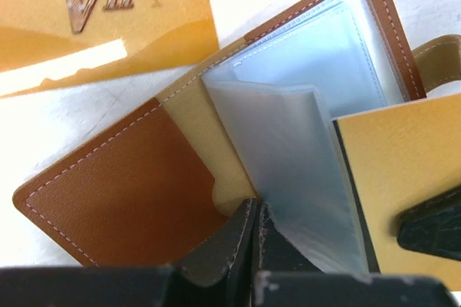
left/right shift for the gold credit card (centimetres) = 5.9 left
the gold credit card forward distance from tips along the gripper's pointing direction (centimetres) = 2.7
